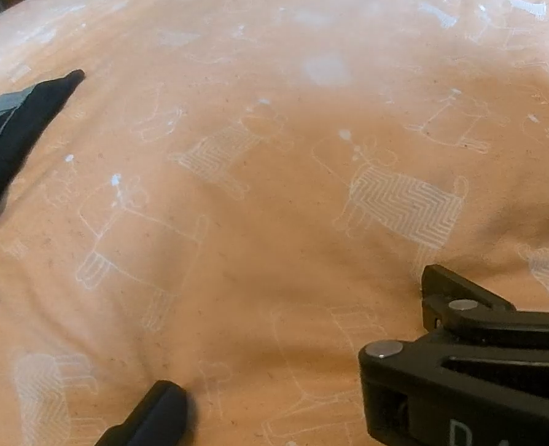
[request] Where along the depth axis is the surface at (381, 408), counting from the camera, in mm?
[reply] Depth: 74 mm.
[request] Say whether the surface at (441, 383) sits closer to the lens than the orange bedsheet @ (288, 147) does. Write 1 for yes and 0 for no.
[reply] 1
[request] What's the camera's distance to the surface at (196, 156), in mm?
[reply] 160 mm from the camera.
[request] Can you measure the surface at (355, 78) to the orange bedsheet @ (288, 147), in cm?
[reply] Approximately 7 cm.
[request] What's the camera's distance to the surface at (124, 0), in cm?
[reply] That's 40 cm.
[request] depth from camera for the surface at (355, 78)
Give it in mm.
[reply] That's 195 mm.
